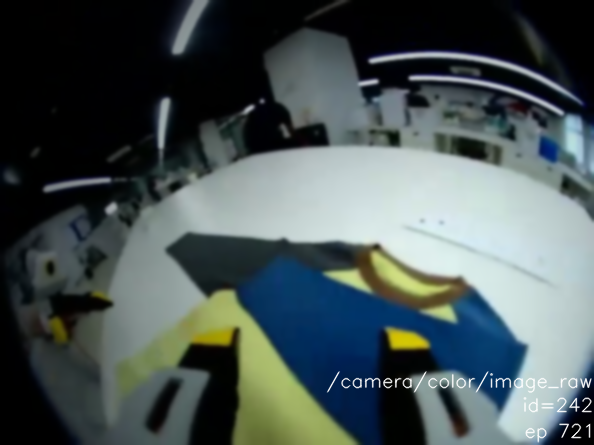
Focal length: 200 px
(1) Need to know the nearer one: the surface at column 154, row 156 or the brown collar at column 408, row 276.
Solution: brown collar at column 408, row 276
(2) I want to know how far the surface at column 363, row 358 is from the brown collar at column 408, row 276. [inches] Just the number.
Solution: 4.1
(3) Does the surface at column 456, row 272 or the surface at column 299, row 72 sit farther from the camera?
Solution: surface at column 299, row 72
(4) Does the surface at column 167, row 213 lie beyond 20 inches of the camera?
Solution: Yes
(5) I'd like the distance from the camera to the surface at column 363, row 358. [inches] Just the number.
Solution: 5.2
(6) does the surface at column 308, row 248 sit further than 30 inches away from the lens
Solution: No
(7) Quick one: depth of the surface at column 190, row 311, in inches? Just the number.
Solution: 8.6
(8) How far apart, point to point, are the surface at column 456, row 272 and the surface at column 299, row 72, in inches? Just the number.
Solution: 120.8
